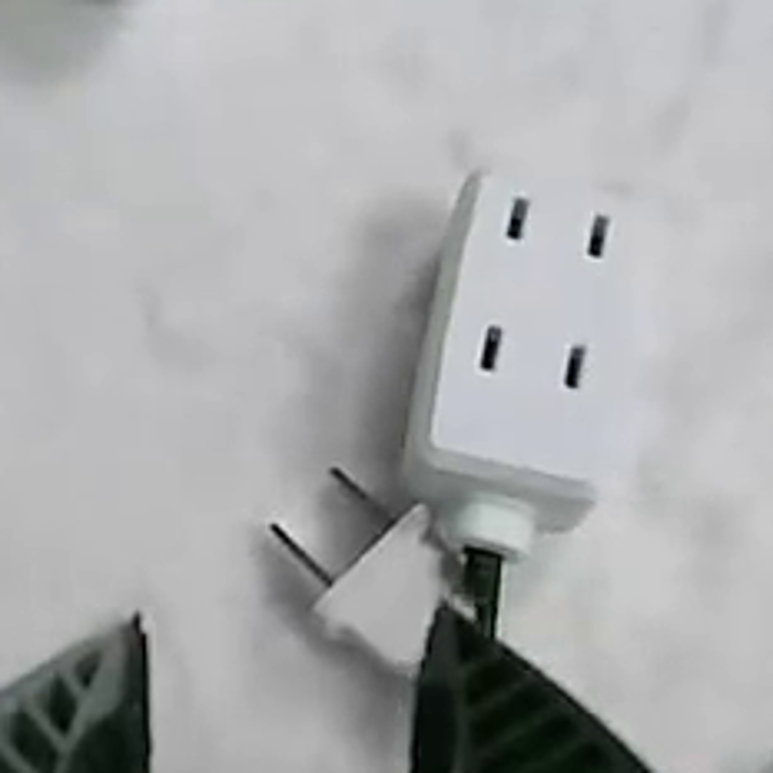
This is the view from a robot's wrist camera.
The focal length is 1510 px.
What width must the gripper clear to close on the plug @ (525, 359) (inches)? approximately 1.1 in
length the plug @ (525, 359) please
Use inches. approximately 2.0 in
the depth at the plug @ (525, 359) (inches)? approximately 8.0 in
